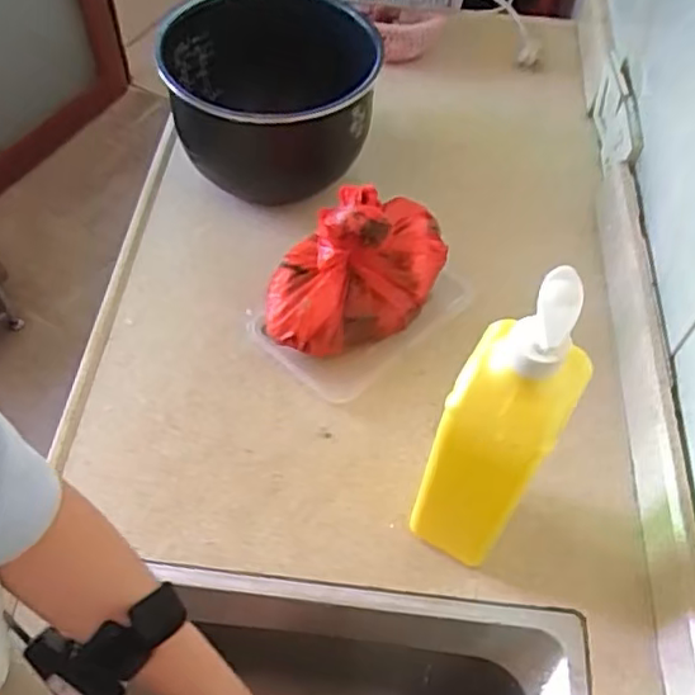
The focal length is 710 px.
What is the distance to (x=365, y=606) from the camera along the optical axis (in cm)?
56.6

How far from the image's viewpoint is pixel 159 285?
733 millimetres

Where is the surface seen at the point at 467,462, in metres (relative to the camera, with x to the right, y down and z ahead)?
(0.080, 0.079, 0.476)

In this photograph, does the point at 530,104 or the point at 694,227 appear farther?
the point at 530,104

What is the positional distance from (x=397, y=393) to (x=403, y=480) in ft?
0.29

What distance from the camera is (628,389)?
2.137ft

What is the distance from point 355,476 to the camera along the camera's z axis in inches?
25.04

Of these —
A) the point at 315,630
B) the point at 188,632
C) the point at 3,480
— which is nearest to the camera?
the point at 3,480

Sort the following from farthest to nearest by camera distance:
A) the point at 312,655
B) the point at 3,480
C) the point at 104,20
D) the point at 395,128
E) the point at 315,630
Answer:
the point at 104,20 → the point at 395,128 → the point at 312,655 → the point at 315,630 → the point at 3,480

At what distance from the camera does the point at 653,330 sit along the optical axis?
0.67 meters

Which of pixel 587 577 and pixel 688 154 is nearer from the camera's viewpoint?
pixel 587 577

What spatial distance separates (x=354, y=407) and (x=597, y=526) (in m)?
0.24

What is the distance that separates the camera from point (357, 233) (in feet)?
2.13

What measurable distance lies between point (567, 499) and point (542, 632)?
12.2 cm

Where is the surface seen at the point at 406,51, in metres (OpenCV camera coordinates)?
(0.074, -0.376, 0.959)

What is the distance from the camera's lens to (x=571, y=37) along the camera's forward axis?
1019mm

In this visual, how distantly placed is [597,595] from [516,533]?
0.08 metres

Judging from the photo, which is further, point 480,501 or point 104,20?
point 104,20

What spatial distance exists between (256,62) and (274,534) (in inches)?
21.21

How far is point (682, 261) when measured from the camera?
2.199 ft

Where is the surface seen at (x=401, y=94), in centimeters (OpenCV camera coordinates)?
(6.8, -32.3, 95.9)

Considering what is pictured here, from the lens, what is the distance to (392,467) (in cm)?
64.1

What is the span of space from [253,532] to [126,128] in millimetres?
1662
